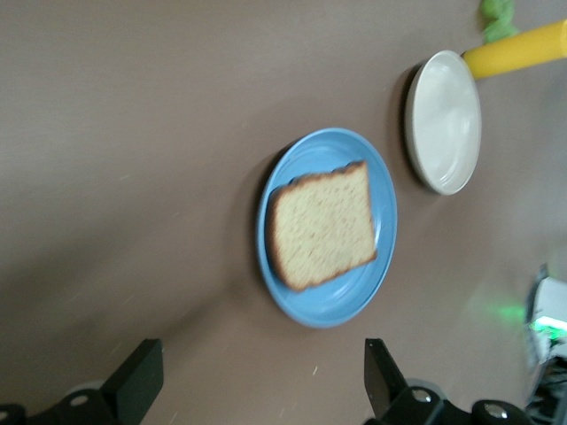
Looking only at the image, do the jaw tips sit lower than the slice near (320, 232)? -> Yes.
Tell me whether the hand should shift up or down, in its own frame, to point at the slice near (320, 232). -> You'd move up.
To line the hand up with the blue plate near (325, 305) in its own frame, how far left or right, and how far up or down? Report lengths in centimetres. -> Go 5.0 centimetres right and 4.7 centimetres down.
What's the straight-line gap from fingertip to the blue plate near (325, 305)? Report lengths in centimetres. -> About 20.0 centimetres straight-line.
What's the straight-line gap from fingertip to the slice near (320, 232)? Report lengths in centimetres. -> About 17.6 centimetres straight-line.
